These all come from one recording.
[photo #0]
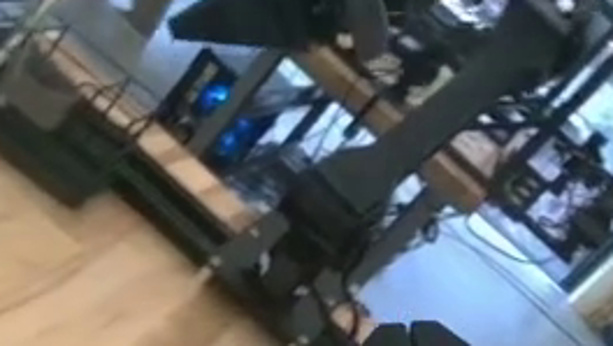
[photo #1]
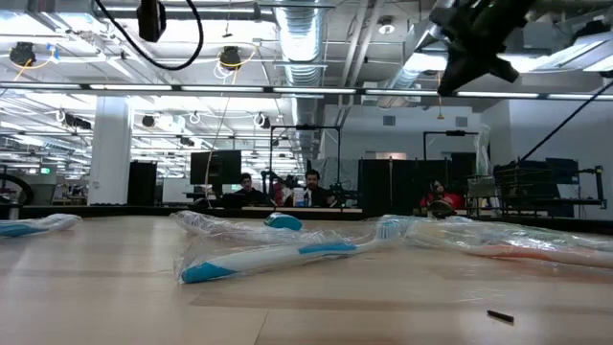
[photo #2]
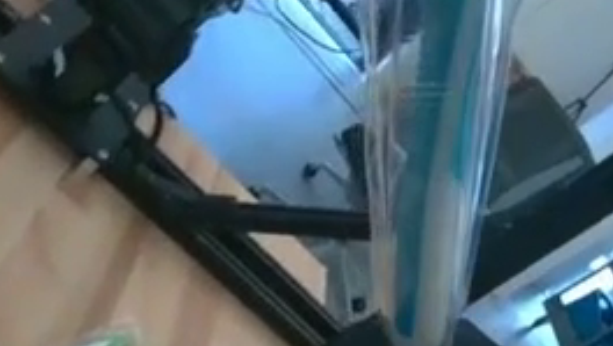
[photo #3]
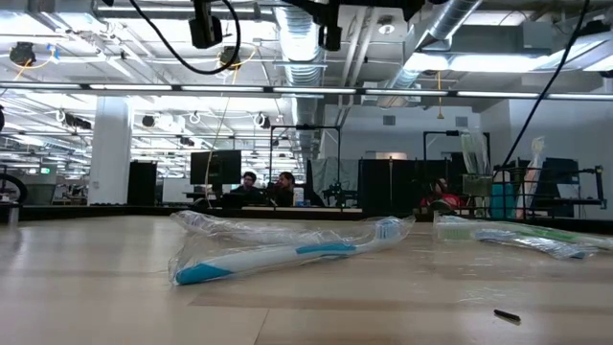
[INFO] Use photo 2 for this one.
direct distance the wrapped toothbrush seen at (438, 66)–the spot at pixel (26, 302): 46.6 cm
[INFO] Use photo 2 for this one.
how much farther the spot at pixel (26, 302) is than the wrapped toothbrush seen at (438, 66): 41.2 cm
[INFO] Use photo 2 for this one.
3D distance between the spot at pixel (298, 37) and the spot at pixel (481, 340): 380.1 cm
